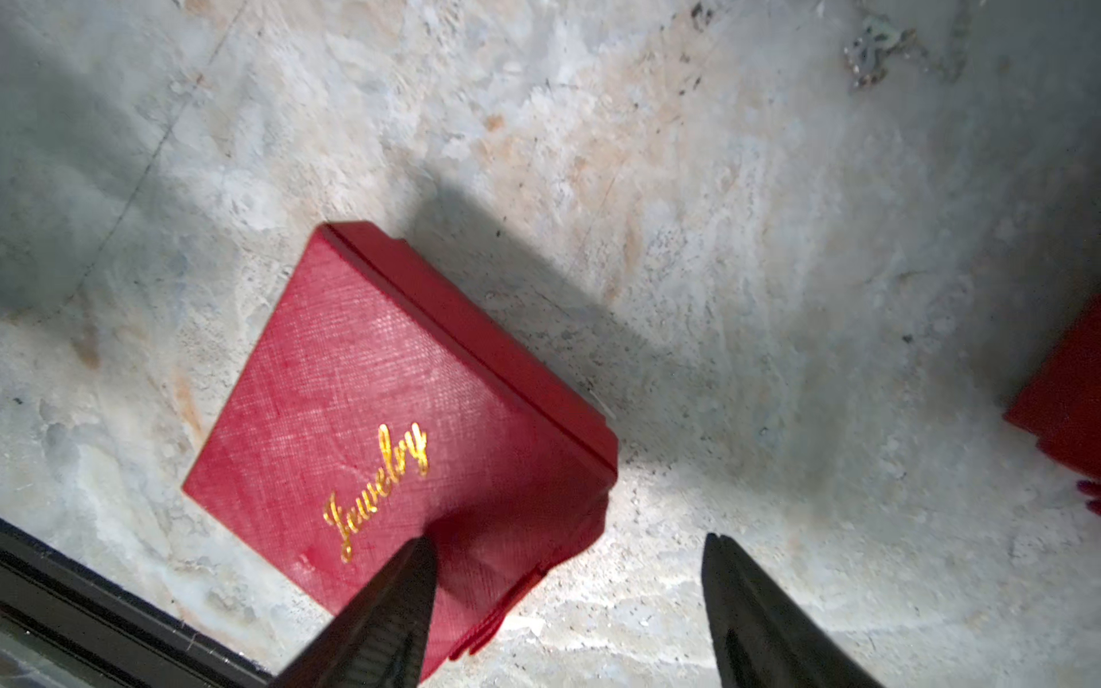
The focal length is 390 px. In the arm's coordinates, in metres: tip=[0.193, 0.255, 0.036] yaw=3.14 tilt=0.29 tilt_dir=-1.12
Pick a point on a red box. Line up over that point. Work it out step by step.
Red box: pixel (384, 374)
Spot straight below the gripper: (563, 560)
Offset right in the image ≈ -0.041 m
Offset up in the image ≈ 0.043 m
Image right, in the arm's axes = (cos(yaw), sin(yaw)) = (cos(3.14), sin(3.14)) = (-1.000, 0.002)
Image up, in the arm's axes = (-sin(yaw), cos(yaw)) = (-0.002, -1.000)
Move = offset right · image right + offset up · image up = -0.041 · (-1.000, 0.002) + 0.043 · (-0.002, -1.000) = (0.041, -0.043) m
New position = tip + move = (0.193, 0.255) + (0.041, -0.043) = (0.234, 0.212) m
Length of the move = √(0.041² + (-0.043)²) = 0.059 m
Already lined up (within 0.02 m)? 0.059 ≥ 0.02, so no
